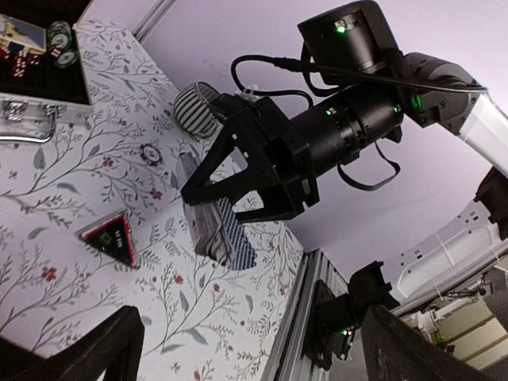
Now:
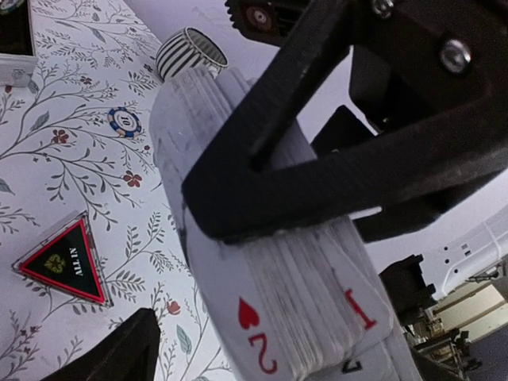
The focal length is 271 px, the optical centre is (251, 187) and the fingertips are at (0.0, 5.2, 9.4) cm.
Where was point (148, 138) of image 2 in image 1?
[166, 167]
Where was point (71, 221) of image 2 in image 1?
[116, 215]
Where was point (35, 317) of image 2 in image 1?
[90, 267]
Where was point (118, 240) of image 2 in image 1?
[145, 231]
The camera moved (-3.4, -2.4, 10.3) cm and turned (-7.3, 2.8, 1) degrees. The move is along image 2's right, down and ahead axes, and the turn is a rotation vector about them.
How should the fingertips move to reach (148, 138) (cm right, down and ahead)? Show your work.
In image 1: (166, 167)
Lens distortion: small
Without the rotation = (166, 167) rotated by (7.3, -2.8, -1) degrees = (149, 133)
Parallax in y = 133 - 138 = -5 px, too small to triangulate
Estimated depth ≈ 27.0 cm
Right of the camera ≈ -11.0 cm
Down from the camera ≈ -5.2 cm
From the fingertips = (right, down, depth) - fingertips = (-11.0, -5.2, 27.0) - (0.0, 5.2, 9.4) = (-11.0, -10.4, 17.6) cm
Between the fingers? no
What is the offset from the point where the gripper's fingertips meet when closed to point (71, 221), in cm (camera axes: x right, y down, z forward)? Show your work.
In image 1: (116, 215)
Lens distortion: large, but it has little effect on this depth
Without the rotation = (116, 215) rotated by (7.3, -2.8, -1) degrees = (100, 183)
Parallax in y = 183 - 221 = -38 px
Pixels from centre = 183 - 187 = -4 px
Depth = (focal length * move down - pixels from centre * move ahead) / parallax = (271 * (-2.4) - (-4) * 10.3) / (-38) = (-650.4 - (-41.2)) / (-38) = -609.2 / (-38) = 16.0 cm
Right of the camera ≈ -12.7 cm
Down from the camera ≈ 2.4 cm
From the fingertips = (right, down, depth) - fingertips = (-12.7, 2.4, 16.0) - (0.0, 5.2, 9.4) = (-12.7, -2.8, 6.6) cm
Between the fingers? no
